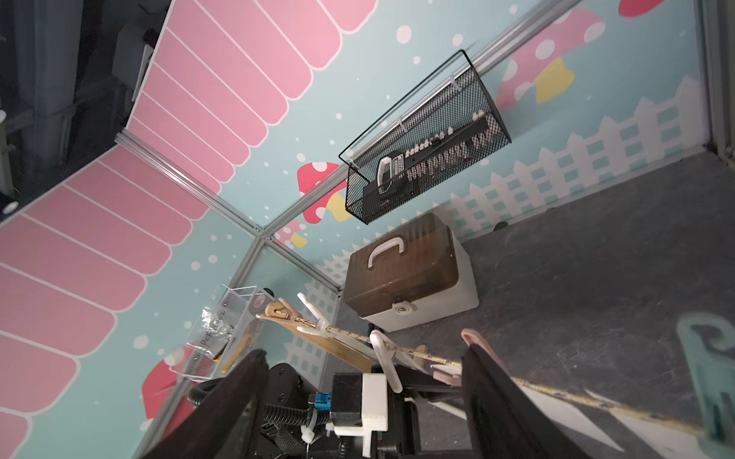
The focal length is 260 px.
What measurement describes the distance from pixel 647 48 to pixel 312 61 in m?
0.654

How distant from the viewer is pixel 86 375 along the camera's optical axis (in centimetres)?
58.6

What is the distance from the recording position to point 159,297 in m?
0.733

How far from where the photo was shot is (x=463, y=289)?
0.625 metres

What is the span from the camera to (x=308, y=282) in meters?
1.145

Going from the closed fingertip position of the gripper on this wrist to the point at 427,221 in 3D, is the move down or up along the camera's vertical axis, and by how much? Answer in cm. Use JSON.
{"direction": "up", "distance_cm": 5.3}

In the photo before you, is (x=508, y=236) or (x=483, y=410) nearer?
(x=483, y=410)

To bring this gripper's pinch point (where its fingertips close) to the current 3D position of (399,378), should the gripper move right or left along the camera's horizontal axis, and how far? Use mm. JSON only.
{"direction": "right", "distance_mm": 39}

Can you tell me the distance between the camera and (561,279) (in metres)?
0.576

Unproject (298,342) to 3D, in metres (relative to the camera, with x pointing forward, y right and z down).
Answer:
(1.002, -0.248, 0.437)

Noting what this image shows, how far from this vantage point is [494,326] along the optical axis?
620mm

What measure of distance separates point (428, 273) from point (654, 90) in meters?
0.563

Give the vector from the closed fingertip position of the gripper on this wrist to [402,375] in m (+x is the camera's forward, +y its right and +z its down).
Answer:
(0.174, 0.042, 0.099)

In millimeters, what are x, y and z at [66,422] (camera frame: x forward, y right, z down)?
(543, -622, 396)

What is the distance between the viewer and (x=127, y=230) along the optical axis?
28.96 inches

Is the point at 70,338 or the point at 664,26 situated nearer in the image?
the point at 664,26

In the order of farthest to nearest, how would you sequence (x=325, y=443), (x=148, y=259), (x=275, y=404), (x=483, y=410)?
(x=148, y=259) > (x=325, y=443) > (x=275, y=404) > (x=483, y=410)

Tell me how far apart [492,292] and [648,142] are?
465 mm

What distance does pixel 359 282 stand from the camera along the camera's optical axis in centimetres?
72.6

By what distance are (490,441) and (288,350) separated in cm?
101.1

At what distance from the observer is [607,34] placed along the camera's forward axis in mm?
468

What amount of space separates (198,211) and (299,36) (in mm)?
654

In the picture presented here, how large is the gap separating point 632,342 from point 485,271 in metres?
0.306

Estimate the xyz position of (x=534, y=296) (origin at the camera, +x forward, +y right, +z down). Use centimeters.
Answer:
(59.4, 40.1, 16.0)

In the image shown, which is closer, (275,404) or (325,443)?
(275,404)

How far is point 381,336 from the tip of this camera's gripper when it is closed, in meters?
0.179

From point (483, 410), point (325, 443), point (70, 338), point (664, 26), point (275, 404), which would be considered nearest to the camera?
point (483, 410)
